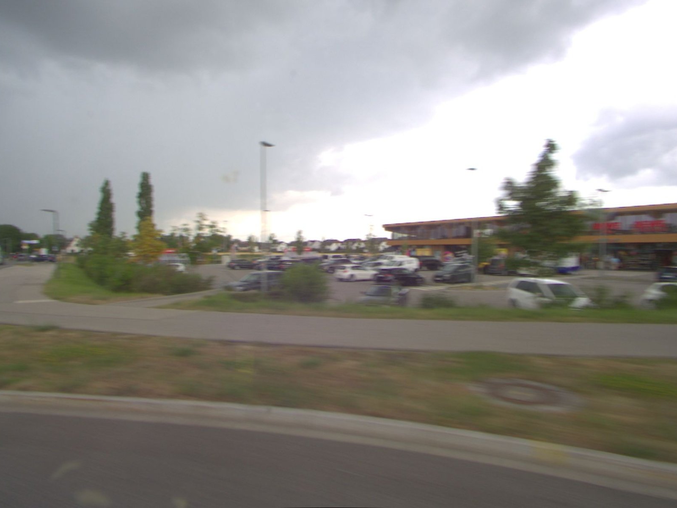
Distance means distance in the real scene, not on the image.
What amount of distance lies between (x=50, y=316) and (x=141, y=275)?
8.92 meters

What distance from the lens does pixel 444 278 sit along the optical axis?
112ft

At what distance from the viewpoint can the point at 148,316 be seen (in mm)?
9756

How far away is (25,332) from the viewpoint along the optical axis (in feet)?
25.6

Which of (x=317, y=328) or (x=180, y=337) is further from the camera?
(x=317, y=328)

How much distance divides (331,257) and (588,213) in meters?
58.7

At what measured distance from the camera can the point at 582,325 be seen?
8.74 meters

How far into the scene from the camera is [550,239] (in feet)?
43.1

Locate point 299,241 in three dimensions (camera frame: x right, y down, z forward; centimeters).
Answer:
(-493, -142, 5241)

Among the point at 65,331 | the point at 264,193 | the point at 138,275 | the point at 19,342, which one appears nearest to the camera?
the point at 19,342

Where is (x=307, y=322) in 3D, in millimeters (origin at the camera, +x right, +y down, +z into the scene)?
(-680, 1432, 8993)

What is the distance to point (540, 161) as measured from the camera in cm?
1327

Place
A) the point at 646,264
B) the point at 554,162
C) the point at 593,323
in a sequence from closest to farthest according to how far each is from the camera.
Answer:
1. the point at 593,323
2. the point at 554,162
3. the point at 646,264

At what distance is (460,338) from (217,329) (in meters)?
4.61

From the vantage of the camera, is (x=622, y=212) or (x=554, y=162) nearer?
(x=554, y=162)

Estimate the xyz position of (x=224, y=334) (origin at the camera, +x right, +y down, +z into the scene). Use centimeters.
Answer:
(-204, 137, 735)

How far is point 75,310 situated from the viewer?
10725mm

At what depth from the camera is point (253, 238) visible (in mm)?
64885

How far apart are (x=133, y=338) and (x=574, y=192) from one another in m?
13.4

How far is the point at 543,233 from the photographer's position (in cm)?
1317

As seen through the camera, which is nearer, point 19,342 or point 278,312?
point 19,342

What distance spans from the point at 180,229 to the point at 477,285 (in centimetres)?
2415

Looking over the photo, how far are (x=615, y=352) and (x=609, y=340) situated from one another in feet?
3.18
